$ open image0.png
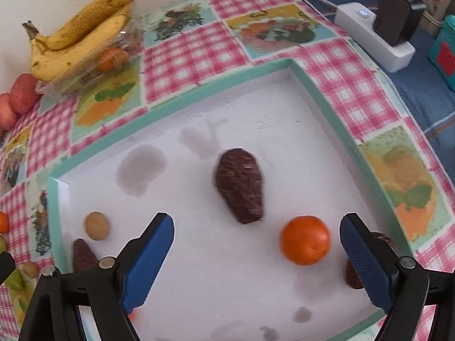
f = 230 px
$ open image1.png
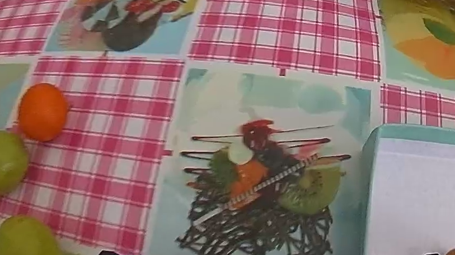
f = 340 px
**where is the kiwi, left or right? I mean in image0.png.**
Left

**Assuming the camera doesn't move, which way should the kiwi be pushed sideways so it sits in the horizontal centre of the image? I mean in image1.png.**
Left

